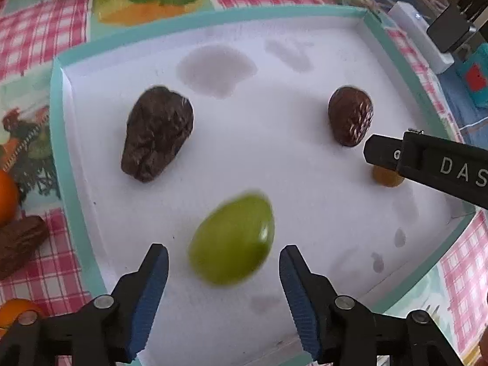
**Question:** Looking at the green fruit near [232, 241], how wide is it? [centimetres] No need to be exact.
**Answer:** 3

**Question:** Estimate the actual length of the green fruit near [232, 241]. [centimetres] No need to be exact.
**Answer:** 5

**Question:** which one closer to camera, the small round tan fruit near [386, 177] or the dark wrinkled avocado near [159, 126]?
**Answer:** dark wrinkled avocado

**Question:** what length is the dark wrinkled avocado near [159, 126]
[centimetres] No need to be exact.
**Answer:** 5

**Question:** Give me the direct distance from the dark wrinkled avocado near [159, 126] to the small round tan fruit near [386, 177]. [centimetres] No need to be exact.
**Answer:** 15

